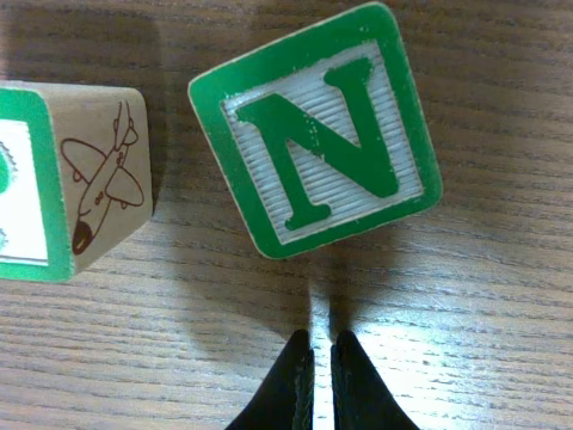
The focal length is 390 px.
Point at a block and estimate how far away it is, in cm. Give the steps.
Location: (44, 174)
Opposite edges: (43, 84), (43, 280)
Span in pixels = 280 - 84 = 196 px
Physical span ≈ 3.1 cm
Depth = focal length × physical span / span in pixels = 390 × 3.1 / 196 = 6.2 cm
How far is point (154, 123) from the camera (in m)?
0.09
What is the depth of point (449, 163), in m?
0.09
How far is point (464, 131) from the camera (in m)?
0.08
